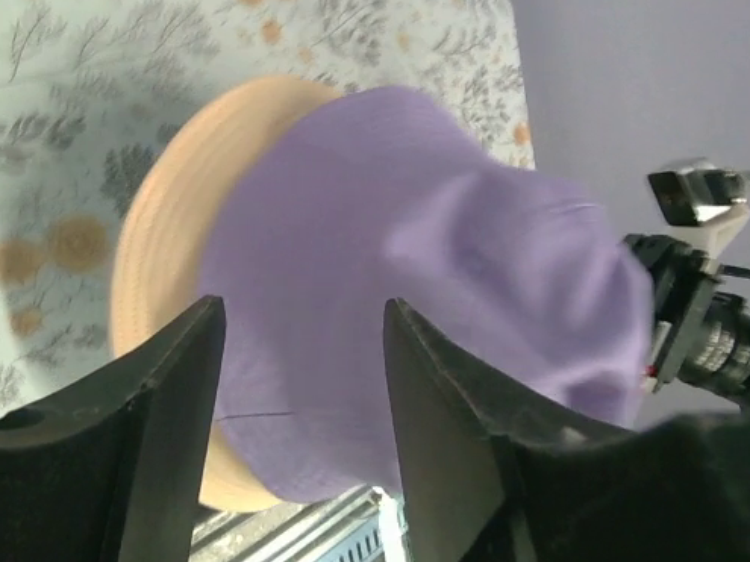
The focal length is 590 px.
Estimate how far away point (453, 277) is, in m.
0.227
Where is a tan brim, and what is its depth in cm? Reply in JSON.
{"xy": [164, 243], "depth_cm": 28.6}
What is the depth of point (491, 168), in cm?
25.1
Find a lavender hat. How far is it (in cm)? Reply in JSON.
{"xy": [434, 256], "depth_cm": 23.1}
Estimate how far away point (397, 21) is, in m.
0.607
